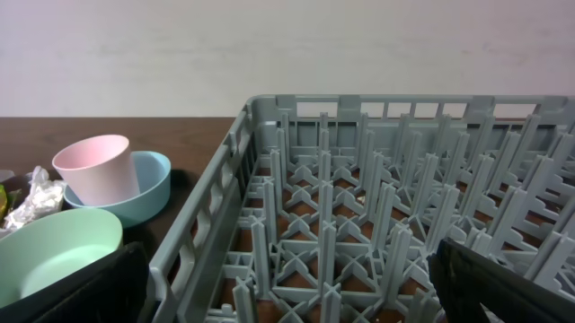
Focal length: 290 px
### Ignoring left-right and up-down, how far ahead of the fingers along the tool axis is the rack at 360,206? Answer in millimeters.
~222 millimeters

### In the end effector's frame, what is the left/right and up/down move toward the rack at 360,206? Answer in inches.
right 3.5 inches and down 4.9 inches

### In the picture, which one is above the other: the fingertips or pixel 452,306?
the fingertips

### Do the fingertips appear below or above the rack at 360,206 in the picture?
below

